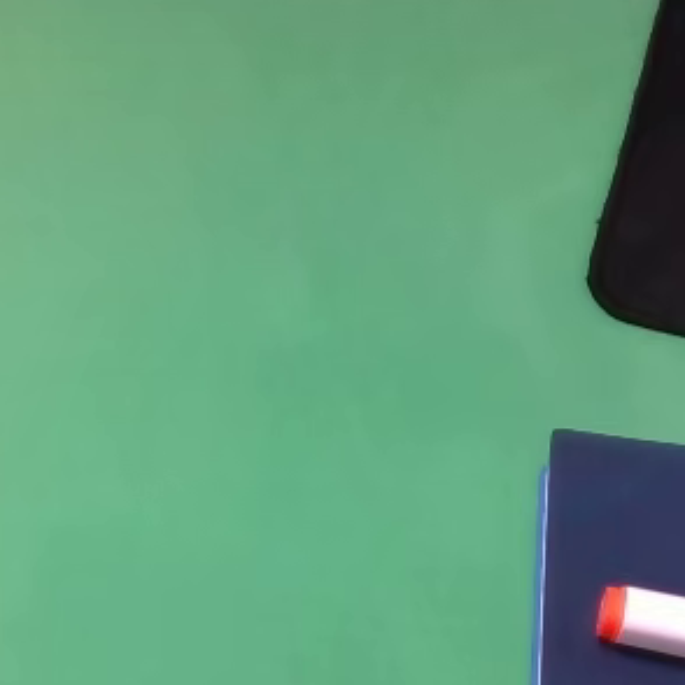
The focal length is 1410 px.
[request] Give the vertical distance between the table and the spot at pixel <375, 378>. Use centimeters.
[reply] About 0.0 cm.
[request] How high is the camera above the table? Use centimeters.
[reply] About 35.4 cm.
